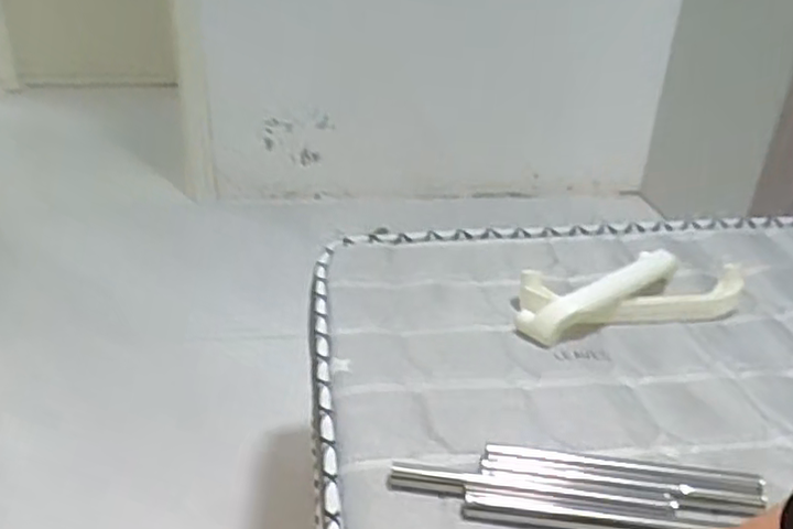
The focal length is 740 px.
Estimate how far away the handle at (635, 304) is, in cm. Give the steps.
Endpoints: (516, 312), (742, 275)
True size: about 29.4 cm
Apparent size = sqrt((742 - 516)^2 + (312 - 275)^2) = 229 px
Depth = focal length * true size / apparent size = 740 * 29.4 / 229 = 95.0 cm
